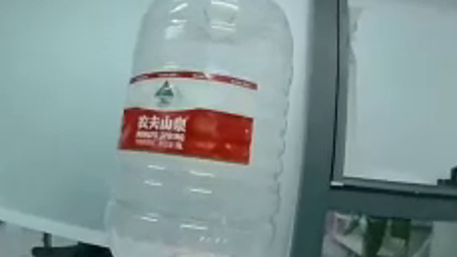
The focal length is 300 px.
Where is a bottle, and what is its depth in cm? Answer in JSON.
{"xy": [196, 134], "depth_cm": 32.3}
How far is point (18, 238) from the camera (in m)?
1.160
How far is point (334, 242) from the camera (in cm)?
85.5
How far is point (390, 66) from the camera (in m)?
0.861
